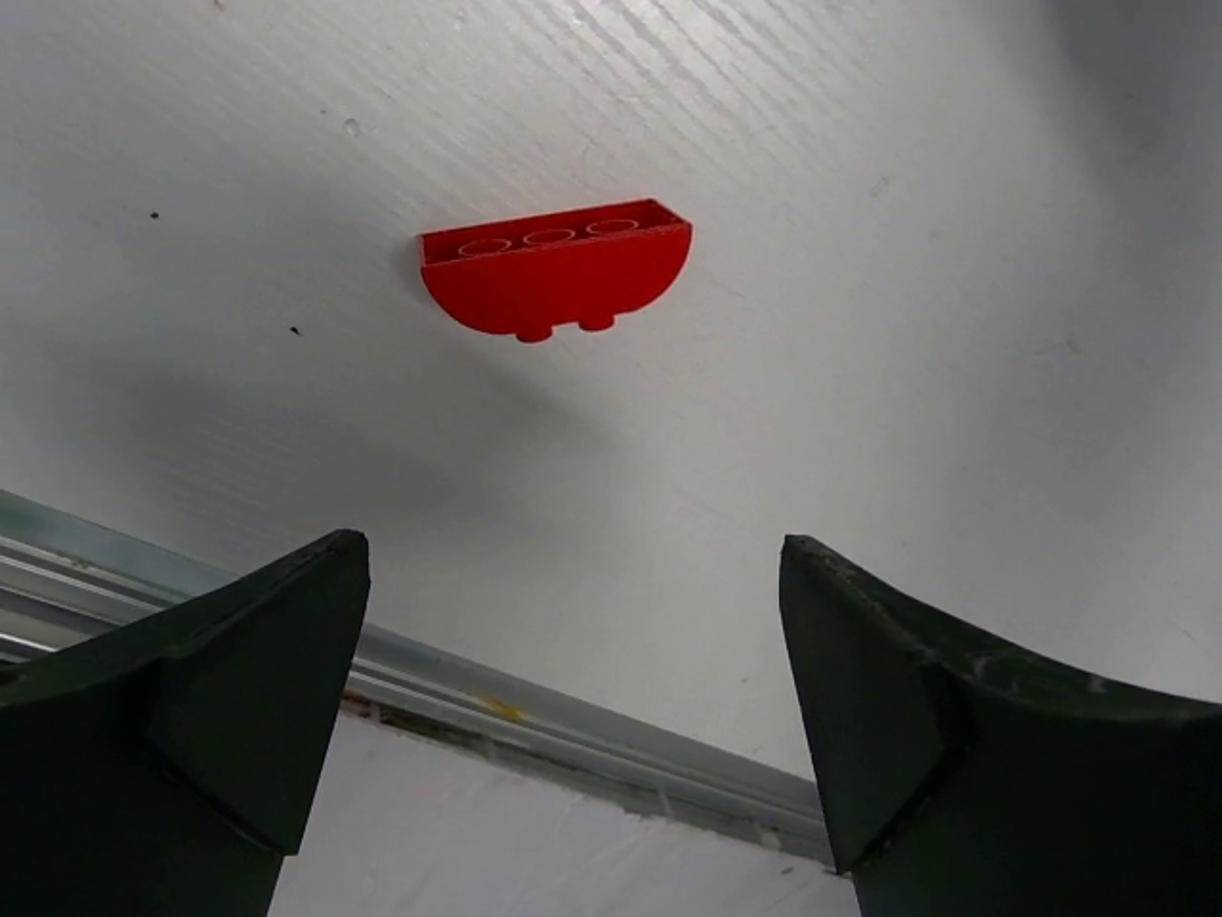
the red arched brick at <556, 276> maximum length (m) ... 0.06
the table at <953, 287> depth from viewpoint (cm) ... 24
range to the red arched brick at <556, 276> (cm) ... 18
